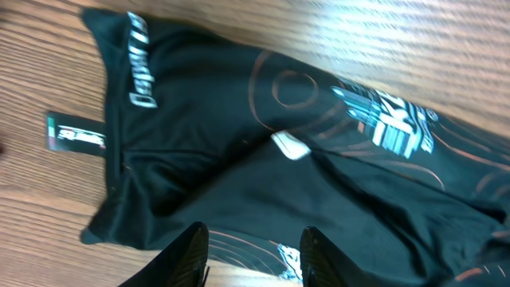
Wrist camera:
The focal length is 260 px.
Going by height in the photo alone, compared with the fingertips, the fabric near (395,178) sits higher.
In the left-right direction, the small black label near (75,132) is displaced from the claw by 0.14 metres left.
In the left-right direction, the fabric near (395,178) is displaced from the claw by 0.10 metres right.
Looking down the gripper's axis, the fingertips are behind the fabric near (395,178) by 0.09 metres.
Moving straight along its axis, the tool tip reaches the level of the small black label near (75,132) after 0.11 metres.
